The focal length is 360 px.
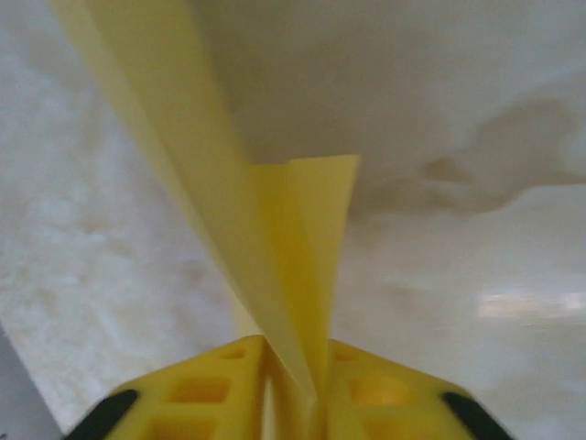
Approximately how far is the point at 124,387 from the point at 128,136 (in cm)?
14.3

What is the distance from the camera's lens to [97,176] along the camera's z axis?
20.4cm

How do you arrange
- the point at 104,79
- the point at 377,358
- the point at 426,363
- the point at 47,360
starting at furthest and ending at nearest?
the point at 47,360
the point at 104,79
the point at 426,363
the point at 377,358

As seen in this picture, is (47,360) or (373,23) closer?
(373,23)

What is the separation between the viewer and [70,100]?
192 mm

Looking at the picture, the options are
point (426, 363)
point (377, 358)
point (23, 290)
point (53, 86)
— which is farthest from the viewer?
point (23, 290)

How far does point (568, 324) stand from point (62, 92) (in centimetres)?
24.6

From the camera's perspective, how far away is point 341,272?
14.2 cm

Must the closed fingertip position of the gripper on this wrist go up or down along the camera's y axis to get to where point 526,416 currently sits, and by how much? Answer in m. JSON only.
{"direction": "down", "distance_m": 0.033}

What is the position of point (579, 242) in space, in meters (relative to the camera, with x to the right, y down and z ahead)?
(0.080, 0.005, 0.098)

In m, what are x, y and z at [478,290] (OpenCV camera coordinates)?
(0.063, 0.022, 0.117)

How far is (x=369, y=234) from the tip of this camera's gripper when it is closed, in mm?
55

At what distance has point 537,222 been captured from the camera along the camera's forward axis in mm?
101

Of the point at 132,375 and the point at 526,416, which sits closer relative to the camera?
the point at 526,416

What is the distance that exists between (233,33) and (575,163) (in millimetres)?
114

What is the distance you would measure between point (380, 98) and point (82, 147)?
17.0 centimetres

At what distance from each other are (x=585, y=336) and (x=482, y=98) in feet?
0.252

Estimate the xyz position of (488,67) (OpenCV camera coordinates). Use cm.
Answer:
(5.3, -4.1, 9.4)

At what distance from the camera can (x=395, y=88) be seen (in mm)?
108

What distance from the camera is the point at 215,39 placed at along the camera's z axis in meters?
0.133

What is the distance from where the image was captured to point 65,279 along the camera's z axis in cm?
27.7

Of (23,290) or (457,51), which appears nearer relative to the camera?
(457,51)

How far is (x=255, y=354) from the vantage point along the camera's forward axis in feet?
0.259

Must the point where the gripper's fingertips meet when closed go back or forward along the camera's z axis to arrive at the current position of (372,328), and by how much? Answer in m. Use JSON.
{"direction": "forward", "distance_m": 0.050}

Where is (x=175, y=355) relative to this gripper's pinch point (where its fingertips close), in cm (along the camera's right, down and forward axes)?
(-7.3, 5.1, 13.8)

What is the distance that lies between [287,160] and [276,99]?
0.022m

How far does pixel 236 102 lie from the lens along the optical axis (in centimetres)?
13.8
